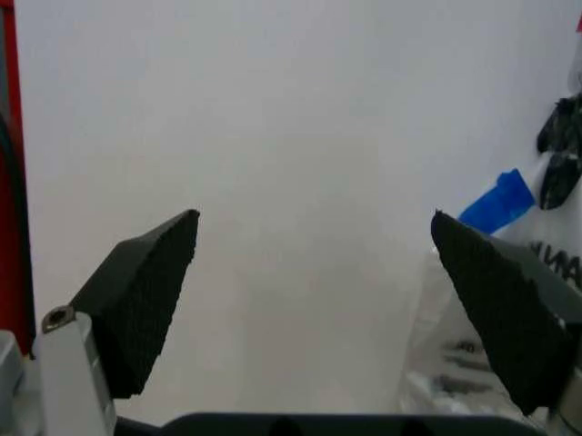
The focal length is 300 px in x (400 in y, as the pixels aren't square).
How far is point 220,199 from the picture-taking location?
45.6 centimetres

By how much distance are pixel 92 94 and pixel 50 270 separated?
24.3 centimetres

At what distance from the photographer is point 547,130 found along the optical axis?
1.343 ft

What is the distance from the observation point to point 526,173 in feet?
1.402

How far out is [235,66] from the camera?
1.356 ft

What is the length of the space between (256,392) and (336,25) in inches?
18.50

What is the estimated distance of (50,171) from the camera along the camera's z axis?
0.457m

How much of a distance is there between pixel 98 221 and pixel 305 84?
367 millimetres

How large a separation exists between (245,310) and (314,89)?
28.7 cm

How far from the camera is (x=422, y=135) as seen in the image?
0.424 metres

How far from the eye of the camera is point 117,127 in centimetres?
43.8

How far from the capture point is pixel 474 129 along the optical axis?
16.51 inches

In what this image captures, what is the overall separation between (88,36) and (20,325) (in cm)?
40.6

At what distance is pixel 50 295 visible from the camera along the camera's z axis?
50.6 centimetres

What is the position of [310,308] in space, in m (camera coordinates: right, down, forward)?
(0.032, 0.109, 0.491)

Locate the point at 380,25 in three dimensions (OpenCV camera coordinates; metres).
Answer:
(0.120, -0.198, 0.395)

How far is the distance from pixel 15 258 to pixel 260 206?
428mm

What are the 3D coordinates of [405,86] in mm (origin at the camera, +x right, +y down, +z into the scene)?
(159, -142, 411)
